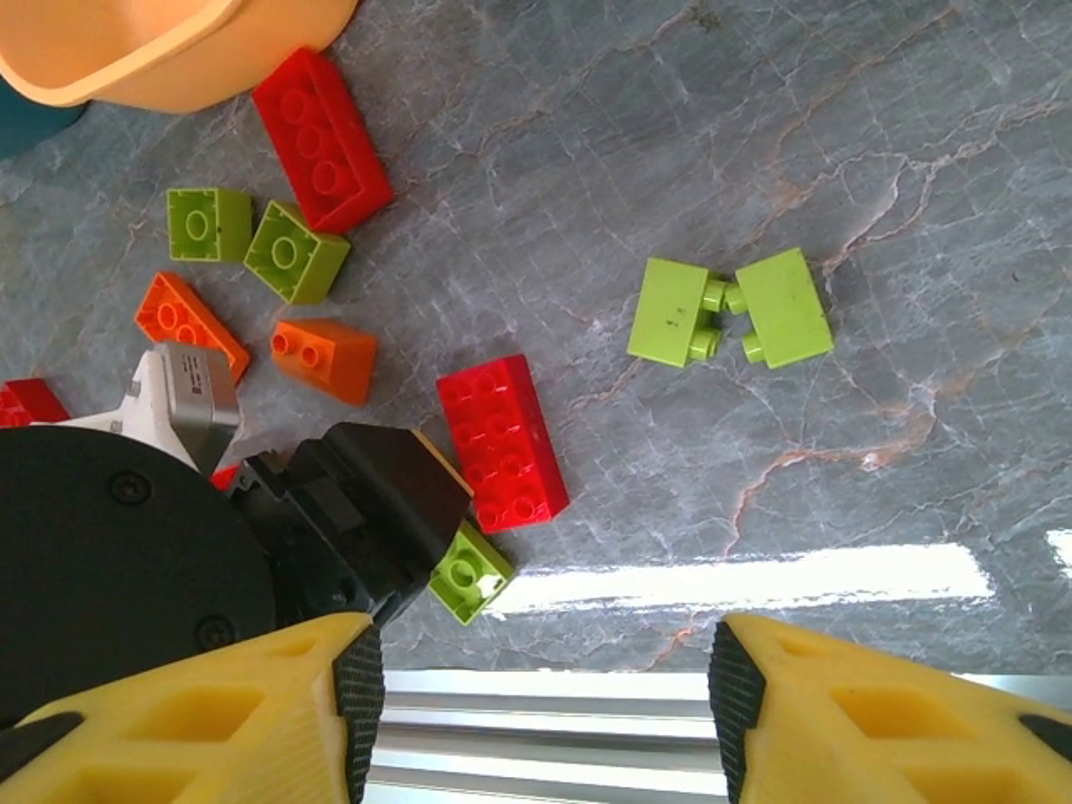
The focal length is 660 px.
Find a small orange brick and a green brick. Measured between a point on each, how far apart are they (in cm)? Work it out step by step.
Small orange brick: at (322, 352), depth ~ 26.2 cm
Green brick: at (295, 260), depth ~ 26.9 cm
Offset across the image ~ 4.1 cm
Depth offset = 26.9 - 26.2 = 0.7 cm
Distance = sqrt(offset across the image**2 + depth offset**2) = sqrt(4.1**2 + 0.7**2) = 4.2 cm
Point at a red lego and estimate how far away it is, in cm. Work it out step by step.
Position in the image: (337, 175)
Edges: (286, 61), (358, 223)
Apparent span = sqrt((358 - 286)**2 + (223 - 61)**2) = 177 px
Physical span ~ 6.8 cm
Distance from the camera = focal length * physical span / apparent span = 660 * 6.8 / 177 = 25.4 cm
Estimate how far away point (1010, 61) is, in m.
0.19
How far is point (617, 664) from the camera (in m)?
0.26
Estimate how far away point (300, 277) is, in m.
0.28
